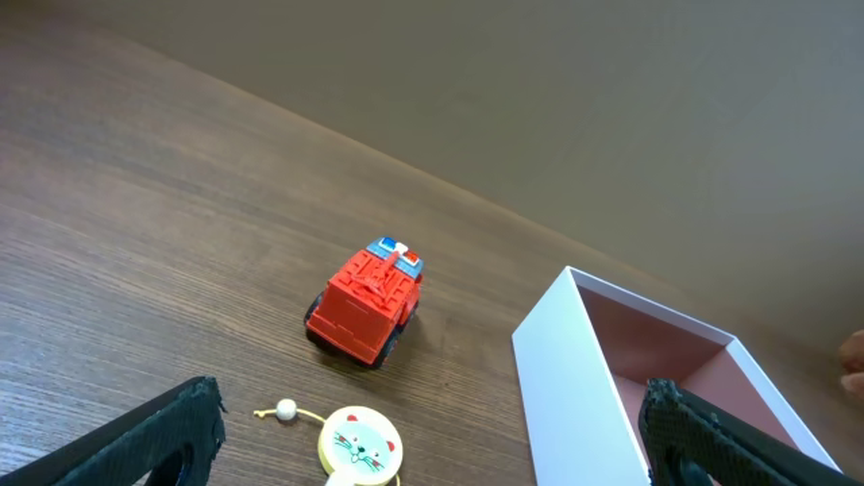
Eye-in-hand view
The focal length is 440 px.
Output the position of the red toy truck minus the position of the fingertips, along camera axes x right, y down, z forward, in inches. (-1.7, 0.3, 6.9)
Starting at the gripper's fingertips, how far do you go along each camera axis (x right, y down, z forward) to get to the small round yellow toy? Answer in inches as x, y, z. (-1.7, 3.2, 6.4)
